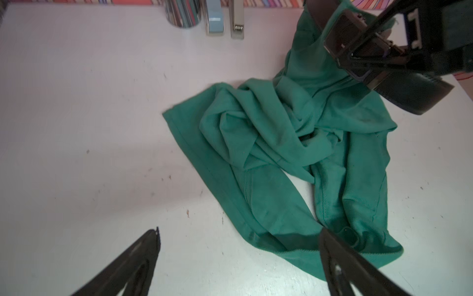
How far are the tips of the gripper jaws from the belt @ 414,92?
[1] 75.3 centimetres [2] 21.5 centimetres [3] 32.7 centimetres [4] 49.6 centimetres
[2]
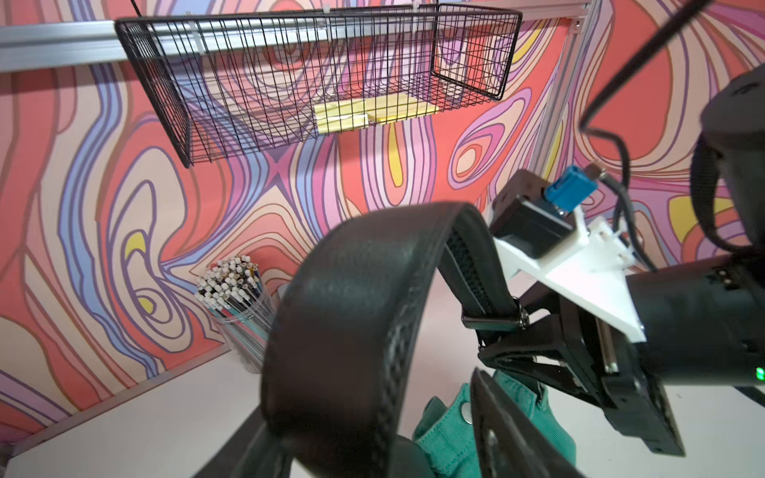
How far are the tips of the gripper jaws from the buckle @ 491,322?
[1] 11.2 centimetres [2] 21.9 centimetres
[1]
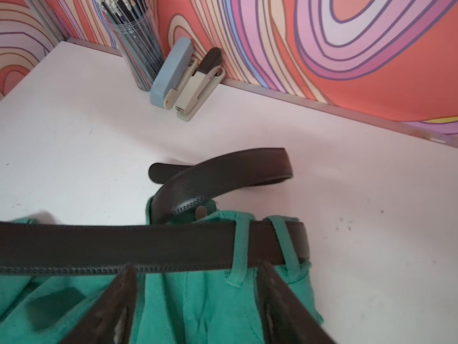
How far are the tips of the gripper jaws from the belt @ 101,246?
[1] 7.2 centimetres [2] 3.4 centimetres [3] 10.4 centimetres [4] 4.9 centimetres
[3]
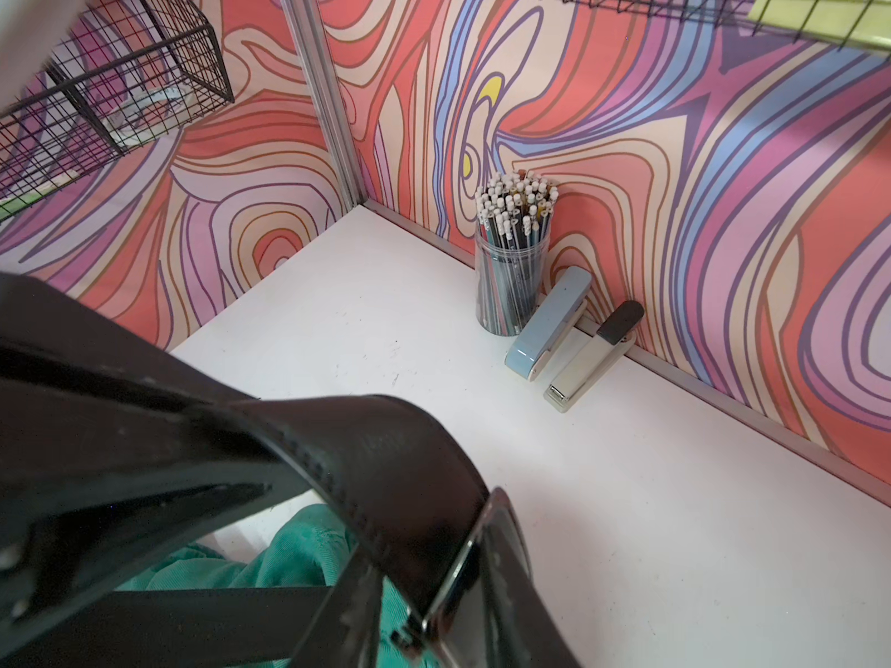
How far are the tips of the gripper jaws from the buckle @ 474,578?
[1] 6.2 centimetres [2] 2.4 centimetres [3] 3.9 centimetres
[2]
